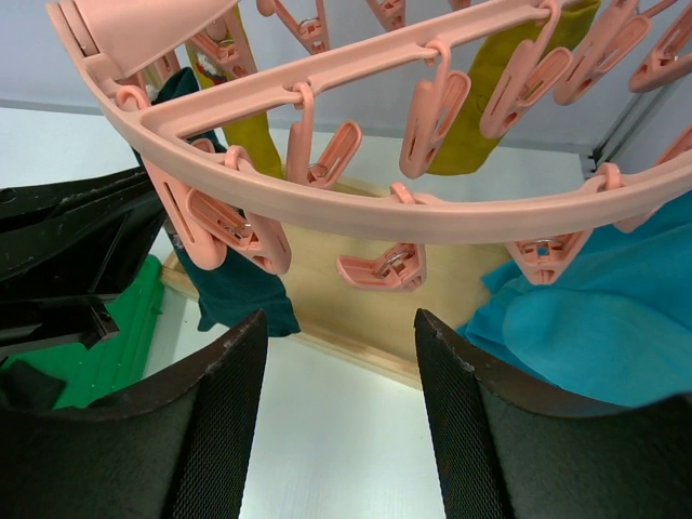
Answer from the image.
Depth of the spot at pixel (554, 215) from the viewer?
13.5 centimeters
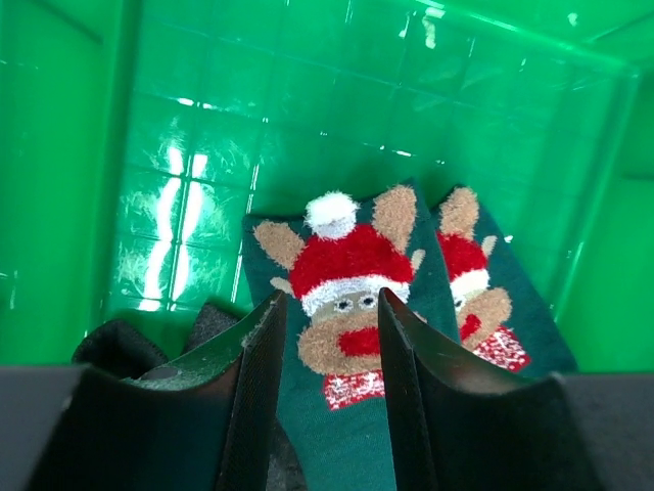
Depth of the spot at pixel (332, 124) from the viewer?
16.5 centimeters
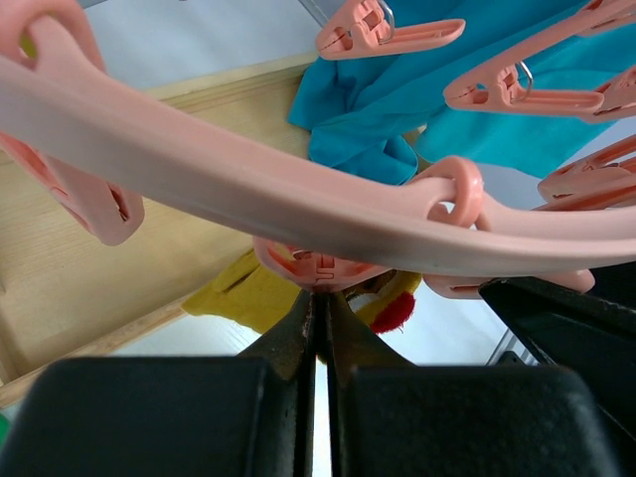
Depth of the spot at pixel (145, 294) from the viewer?
40.7 centimeters
